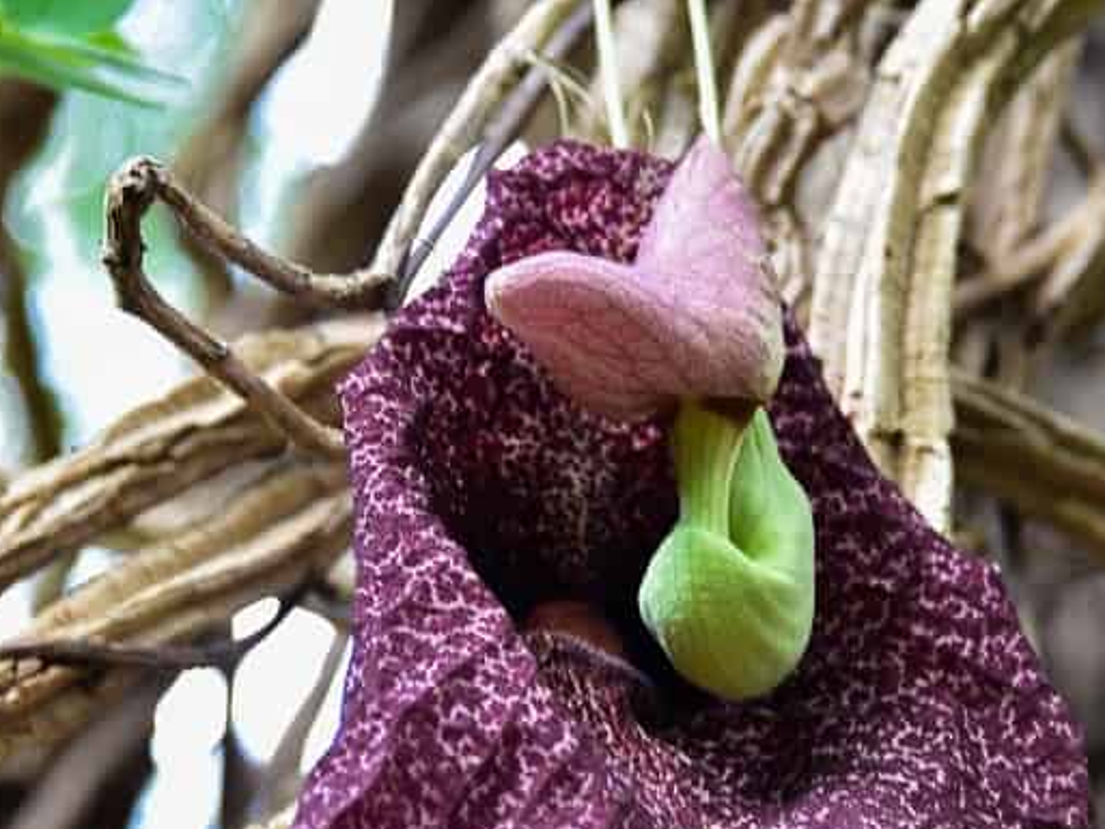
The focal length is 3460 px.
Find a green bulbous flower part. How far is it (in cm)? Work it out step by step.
Location: (731, 558)
Endpoints: (729, 412), (735, 698)
Apparent size = sqrt((735 - 729)**2 + (698 - 412)**2) = 286 px
True size ~ 3.1 cm
Distance = focal length * true size / apparent size = 3460 * 3.1 / 286 = 37.5 cm
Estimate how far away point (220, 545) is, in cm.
46.6
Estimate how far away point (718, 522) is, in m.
0.37
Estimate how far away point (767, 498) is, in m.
0.37
